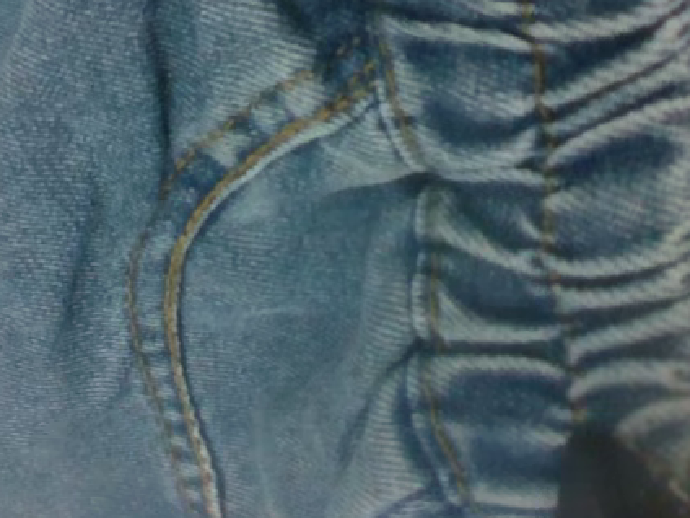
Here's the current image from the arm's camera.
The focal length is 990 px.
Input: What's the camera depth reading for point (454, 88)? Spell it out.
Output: twelve centimetres
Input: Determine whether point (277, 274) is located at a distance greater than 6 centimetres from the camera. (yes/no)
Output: yes
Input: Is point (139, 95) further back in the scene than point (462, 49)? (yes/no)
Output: yes
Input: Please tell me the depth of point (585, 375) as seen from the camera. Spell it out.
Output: thirteen centimetres
